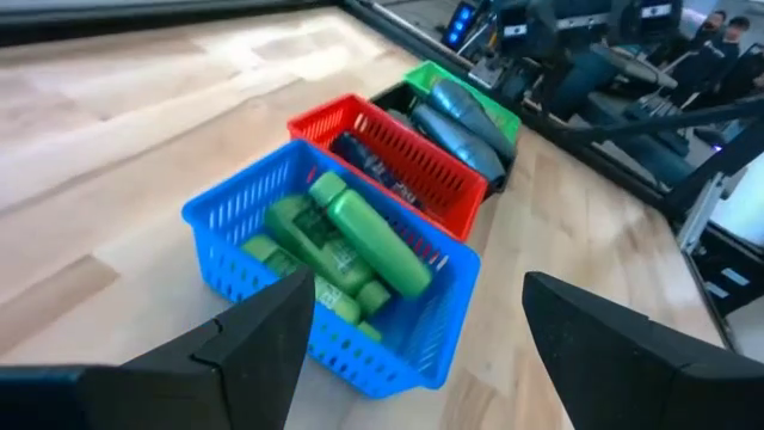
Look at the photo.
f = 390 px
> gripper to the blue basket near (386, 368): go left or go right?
Left
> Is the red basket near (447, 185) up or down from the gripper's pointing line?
Down
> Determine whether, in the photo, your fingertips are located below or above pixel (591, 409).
Above
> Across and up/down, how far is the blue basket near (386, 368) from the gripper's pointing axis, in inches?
0.4 inches to the left, 4.5 inches down
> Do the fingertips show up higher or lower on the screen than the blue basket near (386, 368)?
Higher
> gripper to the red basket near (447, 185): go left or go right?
Right
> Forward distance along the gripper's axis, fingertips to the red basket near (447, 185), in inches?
14.3 inches
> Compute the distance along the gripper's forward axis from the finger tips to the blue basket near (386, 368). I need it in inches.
3.9 inches
